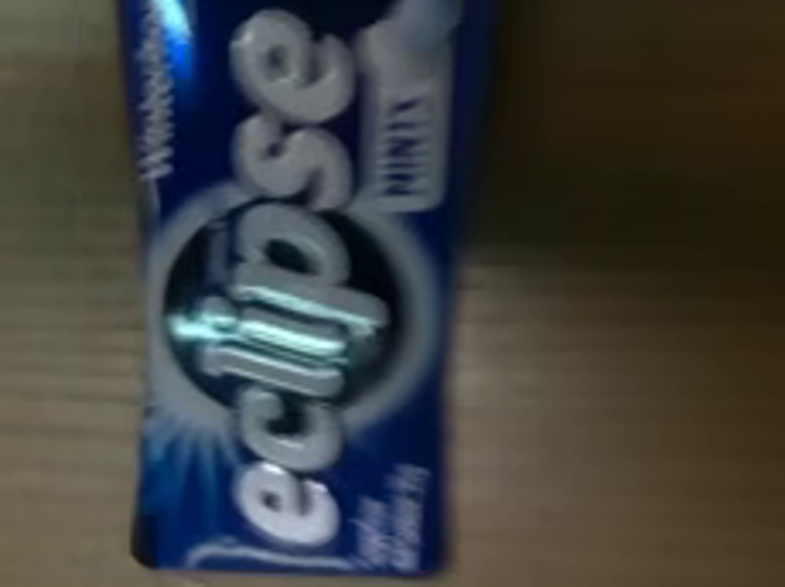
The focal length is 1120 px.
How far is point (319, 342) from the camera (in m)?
0.115
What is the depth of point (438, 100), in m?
0.107
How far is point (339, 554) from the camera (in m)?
0.122
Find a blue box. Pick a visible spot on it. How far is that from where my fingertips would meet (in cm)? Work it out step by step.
Where the fingertips would meet: at (345, 500), depth ~ 9.9 cm
Blue box: at (305, 25), depth ~ 10.6 cm
Forward = object depth - fingertip depth = 10.6 - 9.9 = 0.7 cm
Right of the fingertips ~ -0.4 cm
Down from the fingertips ~ -4.3 cm
Distance = sqrt(forward**2 + right**2 + down**2) = sqrt(0.7**2 + (-0.4)**2 + (-4.3)**2) = 4.4 cm
